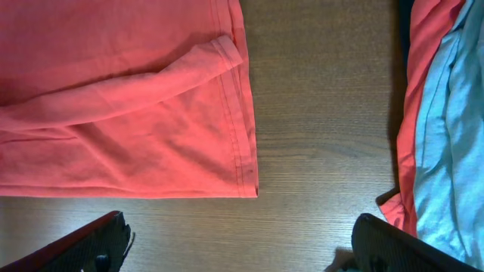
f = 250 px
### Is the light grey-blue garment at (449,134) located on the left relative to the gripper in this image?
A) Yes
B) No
B)

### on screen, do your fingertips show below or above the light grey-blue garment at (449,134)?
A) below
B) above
A)

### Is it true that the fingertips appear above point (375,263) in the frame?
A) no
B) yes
B)

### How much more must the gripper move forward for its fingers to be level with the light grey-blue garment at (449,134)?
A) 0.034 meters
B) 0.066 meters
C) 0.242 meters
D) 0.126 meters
D)

